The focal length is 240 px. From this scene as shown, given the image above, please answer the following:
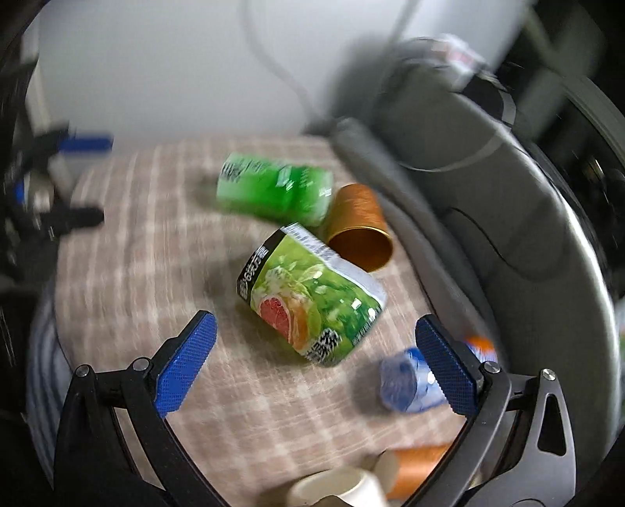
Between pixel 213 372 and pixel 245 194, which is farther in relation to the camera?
pixel 245 194

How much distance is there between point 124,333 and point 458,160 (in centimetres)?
41.7

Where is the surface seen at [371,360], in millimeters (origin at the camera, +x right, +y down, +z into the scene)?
(58, 114, 219)

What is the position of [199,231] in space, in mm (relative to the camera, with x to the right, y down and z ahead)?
(-123, -17, 237)

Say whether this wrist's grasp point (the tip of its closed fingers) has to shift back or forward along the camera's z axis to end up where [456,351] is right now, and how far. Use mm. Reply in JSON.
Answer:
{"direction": "back", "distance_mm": 57}

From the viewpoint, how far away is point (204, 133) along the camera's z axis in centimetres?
37.5

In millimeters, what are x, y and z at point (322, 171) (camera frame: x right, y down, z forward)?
(9, -79, 247)

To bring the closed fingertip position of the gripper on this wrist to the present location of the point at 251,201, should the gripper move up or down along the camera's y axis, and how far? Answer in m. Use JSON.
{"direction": "up", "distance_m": 0.082}

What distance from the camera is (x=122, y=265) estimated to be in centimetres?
18.8

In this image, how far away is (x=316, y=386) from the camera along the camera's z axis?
19.1cm

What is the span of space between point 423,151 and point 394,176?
0.204 ft

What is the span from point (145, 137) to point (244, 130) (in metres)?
0.193

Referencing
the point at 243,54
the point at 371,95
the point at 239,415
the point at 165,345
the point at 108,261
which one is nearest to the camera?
the point at 165,345

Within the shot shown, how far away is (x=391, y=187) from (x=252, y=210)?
19.1 centimetres

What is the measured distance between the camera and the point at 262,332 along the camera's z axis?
8.07 inches

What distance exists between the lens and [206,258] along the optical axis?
0.735ft

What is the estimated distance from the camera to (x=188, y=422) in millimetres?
138

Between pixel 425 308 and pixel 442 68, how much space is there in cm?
32.7

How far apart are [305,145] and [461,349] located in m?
0.377

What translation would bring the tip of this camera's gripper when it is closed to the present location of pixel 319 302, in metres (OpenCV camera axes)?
(0.003, 0.000, 0.025)

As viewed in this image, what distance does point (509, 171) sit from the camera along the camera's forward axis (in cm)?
19.4

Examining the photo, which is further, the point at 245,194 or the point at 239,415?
the point at 245,194

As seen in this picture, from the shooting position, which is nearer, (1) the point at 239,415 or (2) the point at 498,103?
(1) the point at 239,415

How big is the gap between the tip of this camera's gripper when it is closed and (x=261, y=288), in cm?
5.3

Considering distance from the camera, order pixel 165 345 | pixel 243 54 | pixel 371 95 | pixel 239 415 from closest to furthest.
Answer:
pixel 165 345 < pixel 239 415 < pixel 243 54 < pixel 371 95

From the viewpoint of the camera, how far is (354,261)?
0.270 metres

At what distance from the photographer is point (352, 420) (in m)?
0.179
